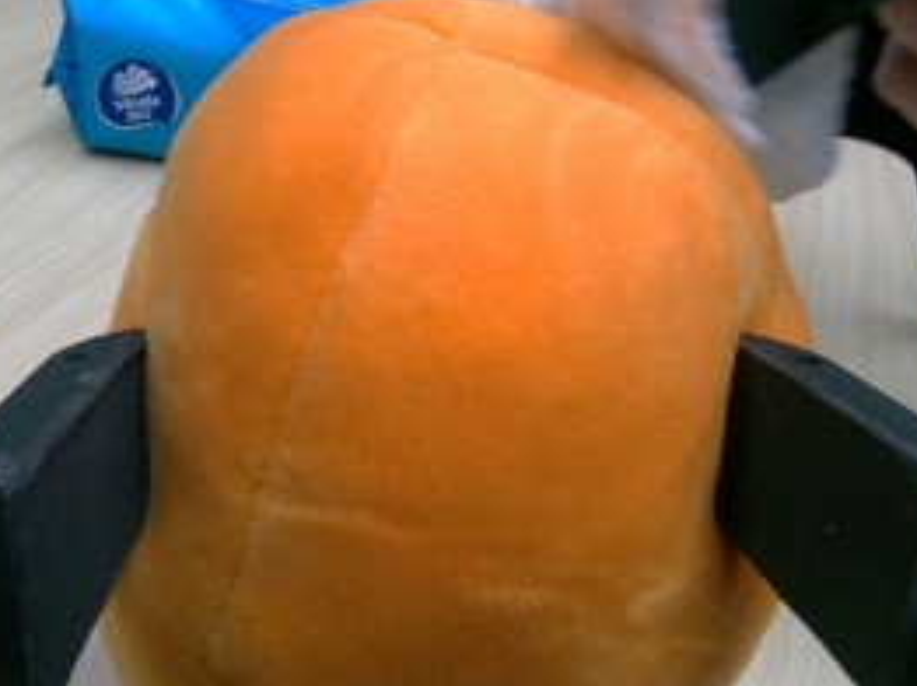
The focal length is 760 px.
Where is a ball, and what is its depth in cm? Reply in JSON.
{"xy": [442, 365], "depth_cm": 7.3}
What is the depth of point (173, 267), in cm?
8.5
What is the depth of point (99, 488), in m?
0.08
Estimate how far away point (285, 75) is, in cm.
8.3
